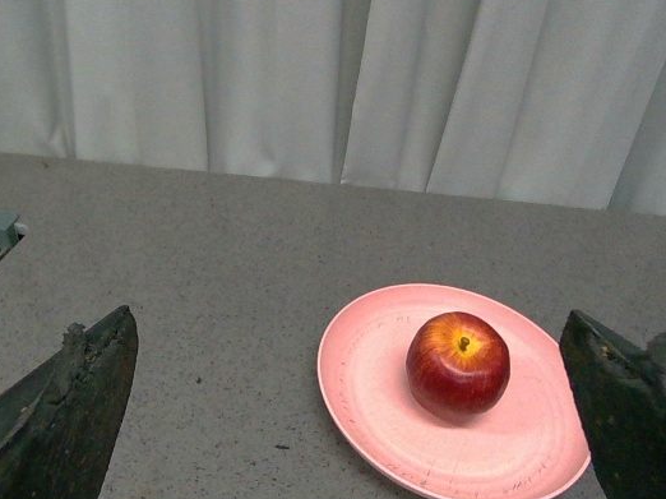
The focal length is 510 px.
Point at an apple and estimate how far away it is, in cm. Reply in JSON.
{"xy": [458, 361], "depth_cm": 38.1}
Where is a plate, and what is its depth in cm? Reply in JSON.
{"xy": [521, 453], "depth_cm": 39.2}
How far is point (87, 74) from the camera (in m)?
0.708
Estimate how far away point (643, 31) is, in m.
0.602
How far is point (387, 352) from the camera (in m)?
0.469
